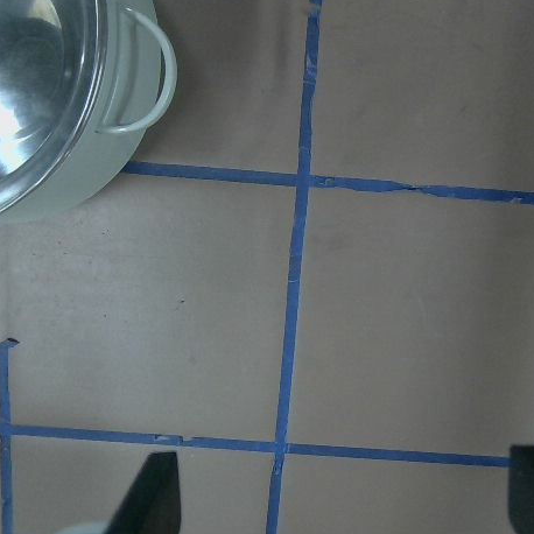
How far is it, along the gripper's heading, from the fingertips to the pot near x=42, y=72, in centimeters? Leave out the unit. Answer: 23.9
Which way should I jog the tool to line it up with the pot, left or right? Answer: left
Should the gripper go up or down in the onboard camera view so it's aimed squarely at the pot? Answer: up
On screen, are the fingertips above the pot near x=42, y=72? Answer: no
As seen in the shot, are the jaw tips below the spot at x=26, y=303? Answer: yes
